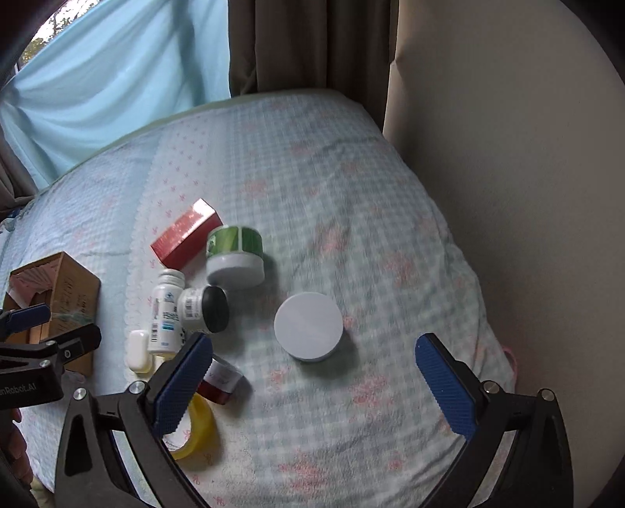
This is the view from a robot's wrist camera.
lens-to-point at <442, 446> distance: 19.0 centimetres
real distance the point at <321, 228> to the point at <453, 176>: 38.2 centimetres
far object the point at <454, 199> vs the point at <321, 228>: The point at <454, 199>
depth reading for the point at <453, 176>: 46.2 centimetres
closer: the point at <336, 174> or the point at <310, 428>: The point at <310, 428>
